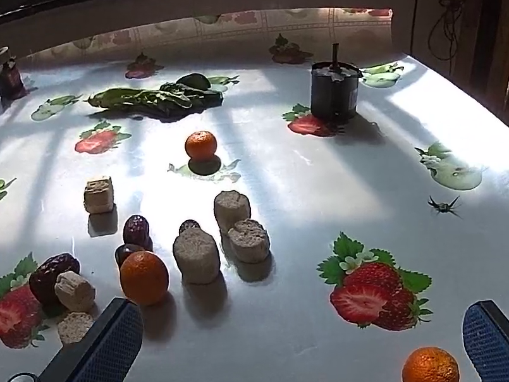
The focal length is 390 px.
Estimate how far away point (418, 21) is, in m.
1.335
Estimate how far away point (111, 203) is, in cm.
31.0
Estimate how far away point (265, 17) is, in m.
0.648
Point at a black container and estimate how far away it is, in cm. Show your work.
Position in the image: (334, 81)
Edges: (311, 91), (357, 94)
Size in the image = sqrt((357 - 311)^2 + (94 - 91)^2) = 46 px
Actual size: about 5.5 cm
Distance = focal length * actual size / size in the image = 390 * 5.5 / 46 = 46.6 cm
